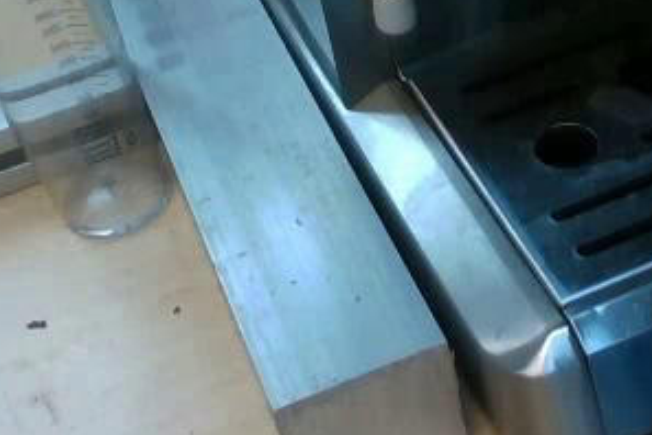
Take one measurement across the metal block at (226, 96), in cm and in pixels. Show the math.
Physical size ~ 5.0 cm
Opposite edges: (155, 125), (296, 68)
Apparent size = sqrt((296 - 155)**2 + (125 - 68)**2) = 152 px
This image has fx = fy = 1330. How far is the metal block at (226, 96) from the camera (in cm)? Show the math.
Distance = focal length * physical size / apparent size = 1330 * 5.0 / 152 = 43.8 cm
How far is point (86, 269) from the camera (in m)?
0.473
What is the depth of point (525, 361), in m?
0.351
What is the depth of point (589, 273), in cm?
36.1
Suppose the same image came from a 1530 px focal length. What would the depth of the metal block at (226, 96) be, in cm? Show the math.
Distance = focal length * physical size / apparent size = 1530 * 5.0 / 152 = 50.3 cm
